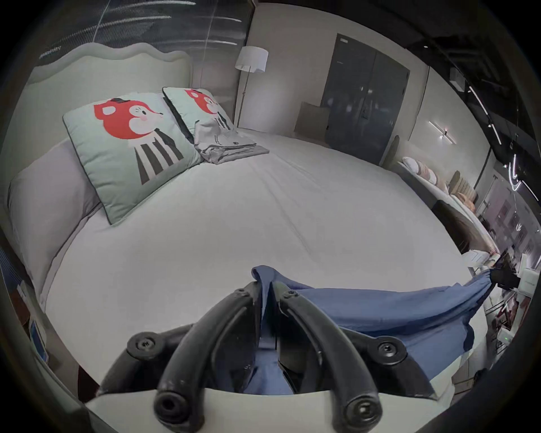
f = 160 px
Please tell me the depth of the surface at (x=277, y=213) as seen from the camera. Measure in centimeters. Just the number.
40.6
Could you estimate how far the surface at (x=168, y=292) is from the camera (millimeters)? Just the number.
207
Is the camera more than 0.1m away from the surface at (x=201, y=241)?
yes
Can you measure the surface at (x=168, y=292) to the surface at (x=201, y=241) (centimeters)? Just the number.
12.3
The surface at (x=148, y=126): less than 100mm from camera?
no
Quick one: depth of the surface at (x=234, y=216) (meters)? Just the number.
0.373
